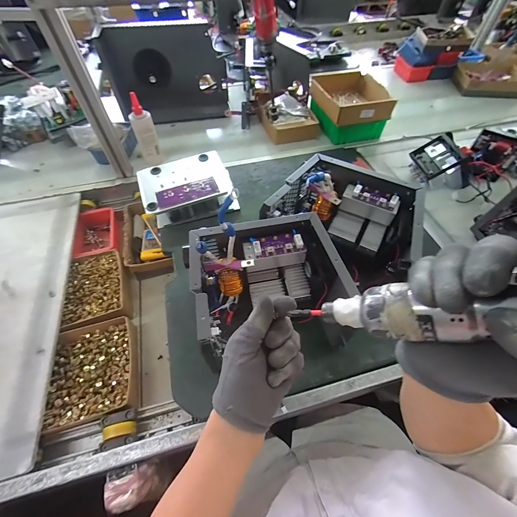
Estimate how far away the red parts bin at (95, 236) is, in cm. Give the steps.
Edges: (95, 208), (95, 254)
Physical span ≈ 11.6 cm
Span in the image = 254 − 208 = 46 px
Focal length ≈ 260 px
Distance from the camera = focal length × physical span / span in the image = 260 × 11.6 / 46 = 65.6 cm
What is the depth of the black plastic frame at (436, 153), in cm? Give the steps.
Edges: (417, 167), (457, 146)
Physical span ≈ 11.5 cm
Span in the image = √((457 − 417)² + (167 − 146)²) = 45 px
Distance from the camera = focal length × physical span / span in the image = 260 × 11.5 / 45 = 66.4 cm
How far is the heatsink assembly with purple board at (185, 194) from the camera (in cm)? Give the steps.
Edges: (141, 202), (230, 178)
Physical span ≈ 22.3 cm
Span in the image = √((230 − 141)² + (202 − 178)²) = 92 px
Distance from the camera = focal length × physical span / span in the image = 260 × 22.3 / 92 = 63.0 cm
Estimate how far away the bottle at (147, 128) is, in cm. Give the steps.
Edges: (130, 91), (156, 165)
Physical span ≈ 20.9 cm
Span in the image = √((156 − 130)² + (165 − 91)²) = 78 px
Distance from the camera = focal length × physical span / span in the image = 260 × 20.9 / 78 = 69.7 cm
